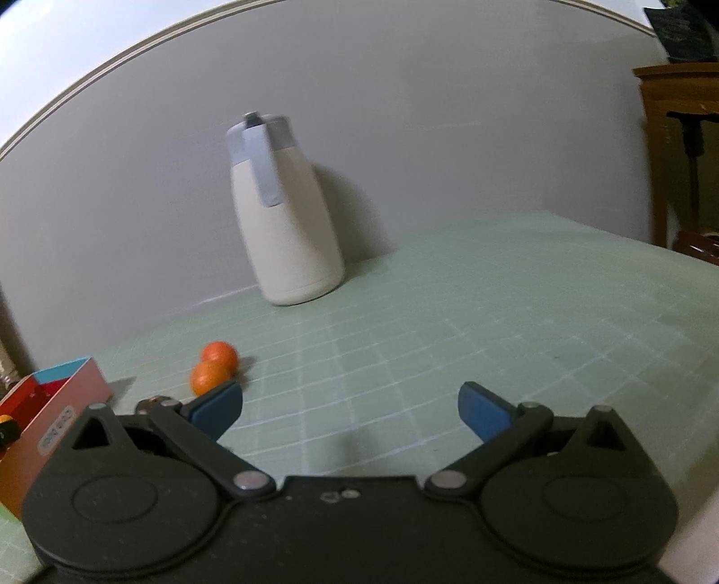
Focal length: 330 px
<question>Work out how far pixel (124, 257) is from the camera's viewpoint.
[A] 280 millimeters
[B] 550 millimeters</question>
<answer>[B] 550 millimeters</answer>
<question>How much distance separates the camera from pixel (432, 343)?
[A] 415 millimeters
[B] 210 millimeters
[C] 295 millimeters</question>
<answer>[C] 295 millimeters</answer>
<question>Estimate how far from the lens pixel (90, 237) is.
[A] 323 millimeters
[B] 524 millimeters</question>
<answer>[B] 524 millimeters</answer>
<question>Could you figure out which of pixel (140, 389) and pixel (428, 154) is farther away?
[A] pixel (140, 389)
[B] pixel (428, 154)</question>
<answer>[B] pixel (428, 154)</answer>
<question>depth from camera for pixel (104, 356)
[A] 504 millimeters
[B] 1088 millimeters</question>
<answer>[A] 504 millimeters</answer>
